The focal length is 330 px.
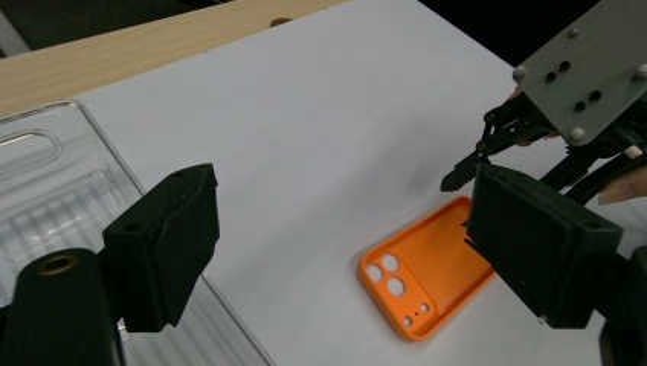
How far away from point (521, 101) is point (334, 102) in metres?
0.194

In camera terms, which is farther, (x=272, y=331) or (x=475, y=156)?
(x=475, y=156)

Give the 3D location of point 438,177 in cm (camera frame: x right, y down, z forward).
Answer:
(12.3, -0.6, 35.1)

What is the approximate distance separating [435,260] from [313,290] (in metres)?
0.115

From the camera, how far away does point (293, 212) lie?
285 mm

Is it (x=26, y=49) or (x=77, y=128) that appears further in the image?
(x=26, y=49)

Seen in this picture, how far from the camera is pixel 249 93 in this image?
35.0cm

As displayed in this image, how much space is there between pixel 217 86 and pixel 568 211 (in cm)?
33.5

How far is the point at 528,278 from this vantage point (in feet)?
0.261

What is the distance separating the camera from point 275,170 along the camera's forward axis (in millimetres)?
305

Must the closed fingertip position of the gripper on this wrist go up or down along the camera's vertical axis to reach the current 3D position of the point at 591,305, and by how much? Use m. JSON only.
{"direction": "down", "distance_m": 0.025}

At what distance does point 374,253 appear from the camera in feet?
0.901

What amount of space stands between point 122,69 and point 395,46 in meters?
0.349

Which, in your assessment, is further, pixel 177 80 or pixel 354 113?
pixel 354 113

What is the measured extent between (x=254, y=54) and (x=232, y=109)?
0.094m

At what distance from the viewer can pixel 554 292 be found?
72 millimetres

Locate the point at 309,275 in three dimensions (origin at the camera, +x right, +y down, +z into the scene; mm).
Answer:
(-11, 72, 258)

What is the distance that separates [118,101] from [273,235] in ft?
0.635

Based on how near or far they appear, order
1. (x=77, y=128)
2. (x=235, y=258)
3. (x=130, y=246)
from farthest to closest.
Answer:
1. (x=77, y=128)
2. (x=235, y=258)
3. (x=130, y=246)

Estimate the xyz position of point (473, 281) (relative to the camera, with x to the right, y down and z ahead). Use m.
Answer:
(0.133, 0.087, 0.291)

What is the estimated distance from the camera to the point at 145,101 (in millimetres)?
311

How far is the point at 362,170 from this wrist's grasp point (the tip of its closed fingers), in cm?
22.2

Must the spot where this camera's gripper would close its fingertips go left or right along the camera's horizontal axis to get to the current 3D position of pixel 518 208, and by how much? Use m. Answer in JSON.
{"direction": "right", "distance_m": 0.038}

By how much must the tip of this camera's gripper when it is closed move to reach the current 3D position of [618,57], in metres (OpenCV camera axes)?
(0.122, -0.058, 0.035)

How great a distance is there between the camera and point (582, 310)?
2.83 inches

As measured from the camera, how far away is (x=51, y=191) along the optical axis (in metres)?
0.242

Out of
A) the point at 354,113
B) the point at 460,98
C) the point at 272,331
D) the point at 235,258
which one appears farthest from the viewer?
the point at 460,98
